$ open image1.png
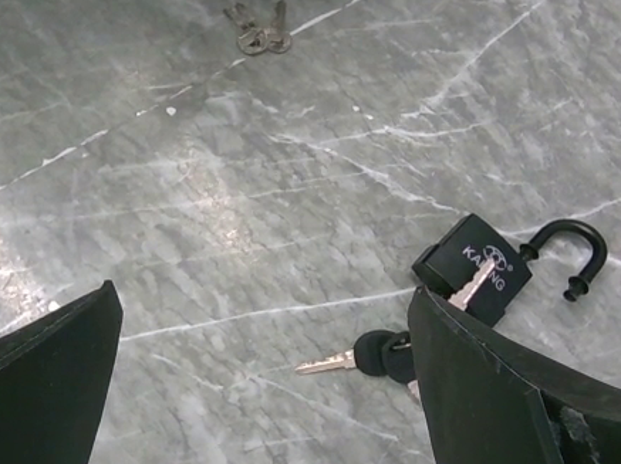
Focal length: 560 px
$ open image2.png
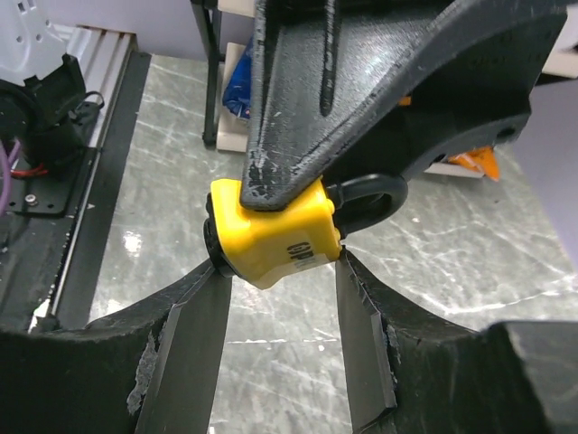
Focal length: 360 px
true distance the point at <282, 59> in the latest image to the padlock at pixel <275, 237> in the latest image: 5.9 centimetres
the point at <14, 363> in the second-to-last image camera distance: 9.2 centimetres
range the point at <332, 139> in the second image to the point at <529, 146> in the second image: 73.5 centimetres
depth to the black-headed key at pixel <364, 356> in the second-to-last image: 32.6 centimetres
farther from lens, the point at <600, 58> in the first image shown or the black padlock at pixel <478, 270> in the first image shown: the point at <600, 58> in the first image shown
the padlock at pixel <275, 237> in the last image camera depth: 10.6 centimetres
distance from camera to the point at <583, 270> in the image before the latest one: 34.9 centimetres
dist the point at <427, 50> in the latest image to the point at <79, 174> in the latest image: 48.6 centimetres
